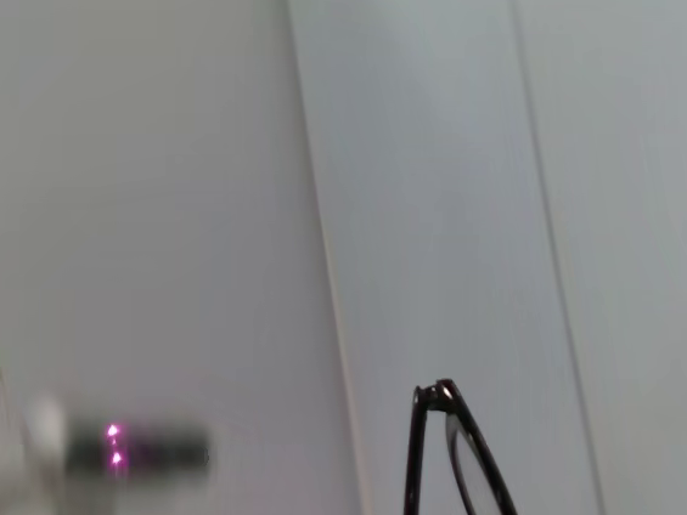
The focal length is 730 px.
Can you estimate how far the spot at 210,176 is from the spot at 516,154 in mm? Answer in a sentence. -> The straight-line distance between the spot at 516,154 and the spot at 210,176 is 370 mm.
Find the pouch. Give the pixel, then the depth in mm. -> I don't see the pouch anywhere in the frame.
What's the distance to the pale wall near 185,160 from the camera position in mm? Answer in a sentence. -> From where the picture was taken, the pale wall near 185,160 is about 788 mm away.
